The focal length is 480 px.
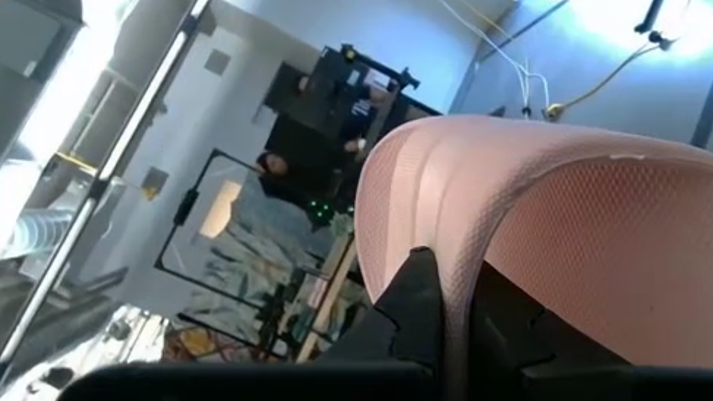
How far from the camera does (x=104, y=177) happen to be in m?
3.890

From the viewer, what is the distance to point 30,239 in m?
3.498

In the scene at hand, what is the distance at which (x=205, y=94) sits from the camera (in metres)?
4.294

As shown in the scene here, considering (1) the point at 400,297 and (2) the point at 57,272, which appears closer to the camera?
(1) the point at 400,297

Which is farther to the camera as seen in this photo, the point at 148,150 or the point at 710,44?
the point at 148,150

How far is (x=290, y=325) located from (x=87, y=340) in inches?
77.27

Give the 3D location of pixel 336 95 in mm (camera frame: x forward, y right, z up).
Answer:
(3257, -132, 717)

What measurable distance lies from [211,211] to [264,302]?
2.923ft

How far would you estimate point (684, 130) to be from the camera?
6.015 feet

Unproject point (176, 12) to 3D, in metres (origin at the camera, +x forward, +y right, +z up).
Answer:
(4.019, -1.481, 1.561)

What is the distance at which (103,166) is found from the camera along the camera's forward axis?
389.6cm

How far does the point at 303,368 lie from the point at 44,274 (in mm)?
4450

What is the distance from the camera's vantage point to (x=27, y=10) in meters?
2.509

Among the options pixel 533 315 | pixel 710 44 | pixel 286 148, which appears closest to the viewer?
pixel 533 315

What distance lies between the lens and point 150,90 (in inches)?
155.04

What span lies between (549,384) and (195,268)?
433.3 centimetres

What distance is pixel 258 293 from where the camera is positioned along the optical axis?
4133 millimetres
